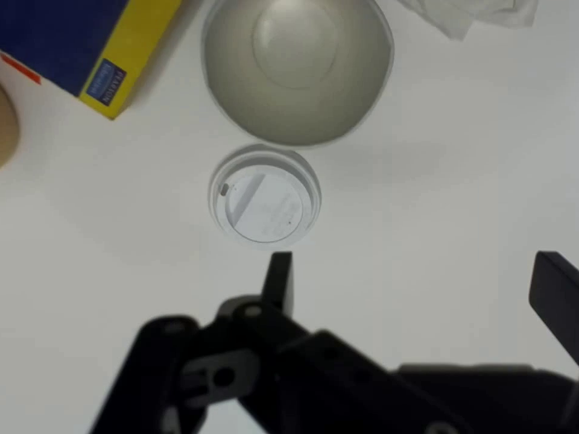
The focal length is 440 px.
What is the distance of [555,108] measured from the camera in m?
0.33

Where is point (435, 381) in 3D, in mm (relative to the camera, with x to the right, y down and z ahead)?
(31, 34, 90)

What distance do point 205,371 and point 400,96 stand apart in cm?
27.2

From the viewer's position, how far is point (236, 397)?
4.71 inches

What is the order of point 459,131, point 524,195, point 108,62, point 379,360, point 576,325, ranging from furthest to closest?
point 379,360 → point 524,195 → point 459,131 → point 108,62 → point 576,325

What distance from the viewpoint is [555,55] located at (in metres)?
0.31

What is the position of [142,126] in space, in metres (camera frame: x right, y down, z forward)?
(-0.108, -0.068, 0.341)

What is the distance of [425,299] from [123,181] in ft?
0.94

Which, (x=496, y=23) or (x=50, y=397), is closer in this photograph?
(x=496, y=23)

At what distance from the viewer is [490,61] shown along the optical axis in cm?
31.5

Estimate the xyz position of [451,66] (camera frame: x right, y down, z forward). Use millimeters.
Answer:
(119, -111, 317)

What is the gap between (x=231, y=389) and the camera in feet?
0.39

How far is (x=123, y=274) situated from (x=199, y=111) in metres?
0.16

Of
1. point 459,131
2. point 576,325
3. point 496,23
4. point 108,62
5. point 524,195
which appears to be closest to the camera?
point 576,325

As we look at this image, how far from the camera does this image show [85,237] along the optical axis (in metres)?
0.38

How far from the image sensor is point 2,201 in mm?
369

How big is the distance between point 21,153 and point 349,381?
350 millimetres

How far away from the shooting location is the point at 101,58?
10.97 inches

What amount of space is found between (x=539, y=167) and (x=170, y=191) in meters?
0.30

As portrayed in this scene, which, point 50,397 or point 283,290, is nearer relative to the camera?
point 283,290

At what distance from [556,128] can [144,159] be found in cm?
32.6

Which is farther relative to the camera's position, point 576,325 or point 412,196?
point 412,196

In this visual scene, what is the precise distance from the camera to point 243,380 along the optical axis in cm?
11.8
